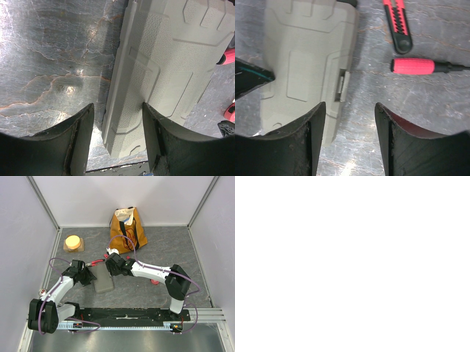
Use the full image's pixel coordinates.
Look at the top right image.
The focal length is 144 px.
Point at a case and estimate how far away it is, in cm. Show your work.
Pixel: (308, 54)
Endpoints: (272, 70), (350, 73)
Apparent span = sqrt((350 - 272)**2 + (73 - 70)**2) = 78 px
True span ~ 10.6 cm
Distance from the camera = focal length * true span / apparent span = 144 * 10.6 / 78 = 19.6 cm
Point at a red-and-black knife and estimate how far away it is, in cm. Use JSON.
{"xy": [398, 28], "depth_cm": 18.9}
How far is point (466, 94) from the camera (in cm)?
20.8
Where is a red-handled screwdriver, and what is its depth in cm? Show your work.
Pixel: (413, 66)
Endpoints: (390, 66), (464, 66)
Apparent span = 464 - 390 = 74 px
True span ~ 10.0 cm
Distance from the camera = focal length * true span / apparent span = 144 * 10.0 / 74 = 19.5 cm
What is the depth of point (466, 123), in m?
0.217
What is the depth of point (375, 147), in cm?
24.8
